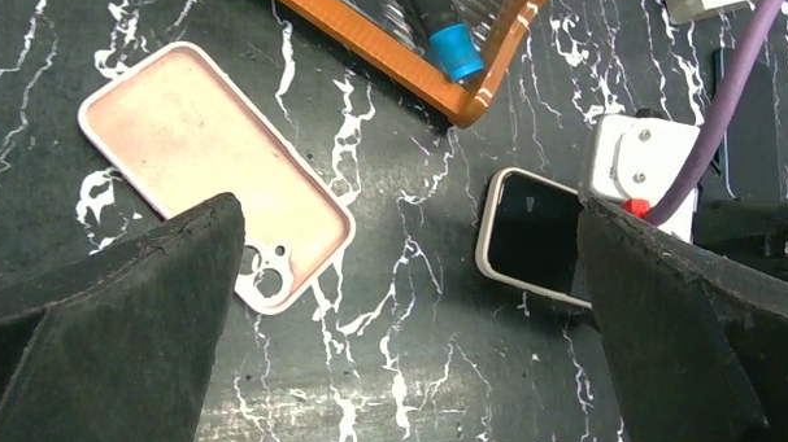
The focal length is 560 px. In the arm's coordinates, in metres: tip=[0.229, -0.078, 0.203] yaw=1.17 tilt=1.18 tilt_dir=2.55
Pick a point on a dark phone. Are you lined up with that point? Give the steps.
Dark phone: at (532, 232)
Where the gripper would land if lowered straight down: (275, 251)
Offset right in the picture ≈ 0.168 m
Offset up in the picture ≈ 0.017 m
Picture right, in the arm's axes = (cos(yaw), sin(yaw)) = (cos(1.17), sin(1.17)) = (0.390, 0.921)
Picture up, in the arm's axes = (-sin(yaw), cos(yaw)) = (-0.921, 0.390)
Move = offset right × picture right + offset up × picture up = 0.168 × (0.390, 0.921) + 0.017 × (-0.921, 0.390) = (0.050, 0.161) m
Target = tip + move = (0.229, -0.078) + (0.050, 0.161) = (0.279, 0.083) m
Distance to move = √(0.050² + 0.161²) = 0.169 m
Lined up (within 0.02 m)? 0.169 ≥ 0.02, so no
